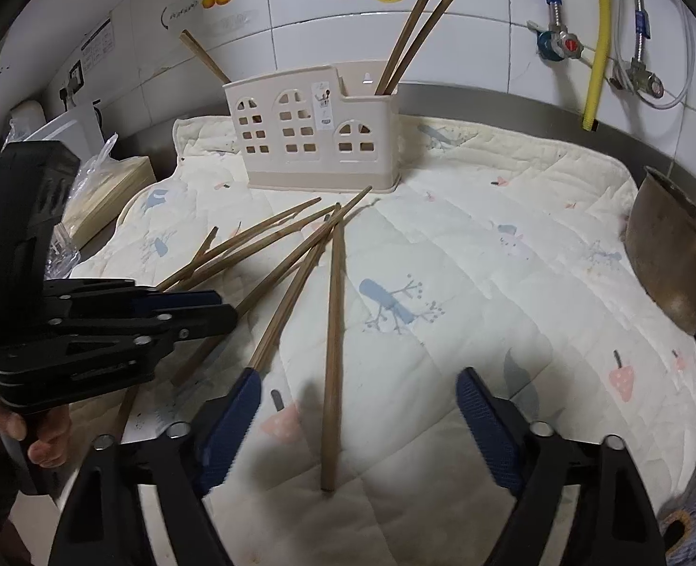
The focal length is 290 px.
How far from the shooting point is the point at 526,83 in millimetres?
263

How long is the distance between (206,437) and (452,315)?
6.04 inches

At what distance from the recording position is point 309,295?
0.20m

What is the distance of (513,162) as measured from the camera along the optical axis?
0.31 m

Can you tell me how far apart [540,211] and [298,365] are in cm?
28.9

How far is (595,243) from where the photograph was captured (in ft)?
0.71

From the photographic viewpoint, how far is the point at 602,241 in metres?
0.22

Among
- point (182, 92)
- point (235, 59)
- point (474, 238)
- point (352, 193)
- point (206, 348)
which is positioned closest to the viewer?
point (206, 348)

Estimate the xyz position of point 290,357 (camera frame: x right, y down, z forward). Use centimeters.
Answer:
(-3.4, 4.3, 16.5)

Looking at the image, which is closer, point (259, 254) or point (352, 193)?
point (259, 254)

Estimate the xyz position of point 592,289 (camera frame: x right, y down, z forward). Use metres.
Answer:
(0.200, 0.003, 0.176)

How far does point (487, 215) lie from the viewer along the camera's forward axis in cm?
25.9

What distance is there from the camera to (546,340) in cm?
15.1

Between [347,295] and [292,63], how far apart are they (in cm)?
37.0

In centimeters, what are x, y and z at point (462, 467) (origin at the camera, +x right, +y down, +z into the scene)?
(5.3, 8.5, 10.8)

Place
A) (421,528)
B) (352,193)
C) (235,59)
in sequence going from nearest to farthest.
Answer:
1. (421,528)
2. (352,193)
3. (235,59)

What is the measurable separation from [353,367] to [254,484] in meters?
0.08

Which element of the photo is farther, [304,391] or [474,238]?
[474,238]

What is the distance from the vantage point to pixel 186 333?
0.441 feet

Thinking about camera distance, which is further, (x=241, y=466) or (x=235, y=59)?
(x=235, y=59)

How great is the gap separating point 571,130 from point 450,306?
12.91 inches

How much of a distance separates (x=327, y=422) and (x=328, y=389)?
19 mm

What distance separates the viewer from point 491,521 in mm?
85
